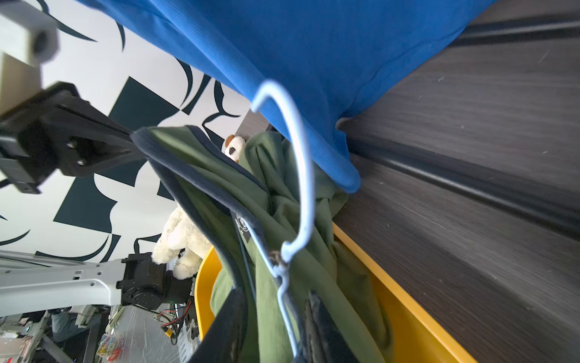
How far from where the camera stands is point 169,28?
0.167 m

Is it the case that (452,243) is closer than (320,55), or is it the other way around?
(452,243)

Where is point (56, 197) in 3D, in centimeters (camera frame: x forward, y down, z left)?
(53.6, 3.6, 58.9)

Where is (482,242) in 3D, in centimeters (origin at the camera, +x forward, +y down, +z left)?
(18.3, 5.0, -18.4)

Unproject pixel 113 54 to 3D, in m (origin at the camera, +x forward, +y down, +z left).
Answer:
(0.485, -0.287, 0.396)

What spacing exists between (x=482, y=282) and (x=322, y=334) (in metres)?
0.197

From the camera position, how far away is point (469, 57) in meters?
0.246

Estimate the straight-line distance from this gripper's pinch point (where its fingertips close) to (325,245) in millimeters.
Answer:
113

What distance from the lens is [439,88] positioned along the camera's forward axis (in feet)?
0.847

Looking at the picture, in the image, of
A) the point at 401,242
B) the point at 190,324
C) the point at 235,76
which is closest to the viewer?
the point at 235,76

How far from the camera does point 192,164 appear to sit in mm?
218

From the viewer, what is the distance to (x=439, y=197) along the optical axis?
0.217 meters

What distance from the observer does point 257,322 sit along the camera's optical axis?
0.073m

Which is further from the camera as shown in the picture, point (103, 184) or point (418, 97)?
point (103, 184)

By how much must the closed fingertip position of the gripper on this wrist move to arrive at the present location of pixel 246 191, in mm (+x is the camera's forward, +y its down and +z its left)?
(124, -43, 37)

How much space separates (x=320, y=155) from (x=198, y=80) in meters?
0.534

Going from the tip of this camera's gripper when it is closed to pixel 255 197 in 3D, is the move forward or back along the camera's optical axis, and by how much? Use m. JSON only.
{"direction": "forward", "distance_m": 0.123}

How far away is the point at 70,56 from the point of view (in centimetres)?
45.2

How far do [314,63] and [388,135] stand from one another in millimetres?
141

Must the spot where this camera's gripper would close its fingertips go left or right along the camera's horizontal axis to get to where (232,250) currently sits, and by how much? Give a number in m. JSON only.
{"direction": "left", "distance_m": 0.054}

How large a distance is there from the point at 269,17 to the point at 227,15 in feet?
0.132

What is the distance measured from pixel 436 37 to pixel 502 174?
166 millimetres

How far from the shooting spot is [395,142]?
27.3cm

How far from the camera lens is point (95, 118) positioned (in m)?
0.207

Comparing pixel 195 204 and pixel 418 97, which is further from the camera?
pixel 418 97

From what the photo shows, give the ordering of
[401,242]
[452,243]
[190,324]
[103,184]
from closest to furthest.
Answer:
[452,243] < [401,242] < [190,324] < [103,184]

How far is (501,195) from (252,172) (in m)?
0.233
